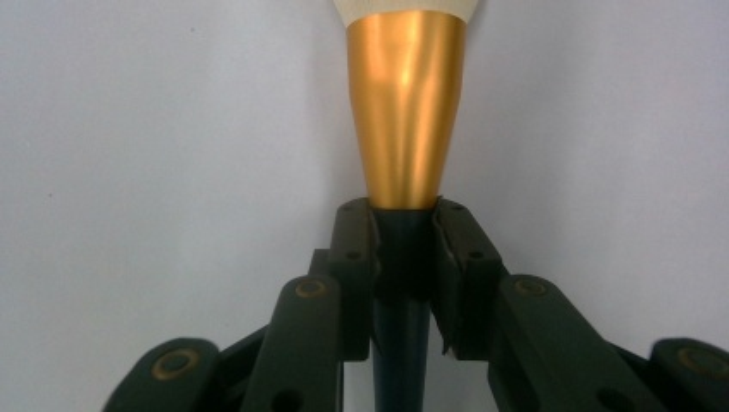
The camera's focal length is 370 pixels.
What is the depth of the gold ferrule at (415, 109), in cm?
8.3
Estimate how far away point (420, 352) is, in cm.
8.8
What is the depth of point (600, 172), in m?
0.11
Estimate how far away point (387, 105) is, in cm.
8.0
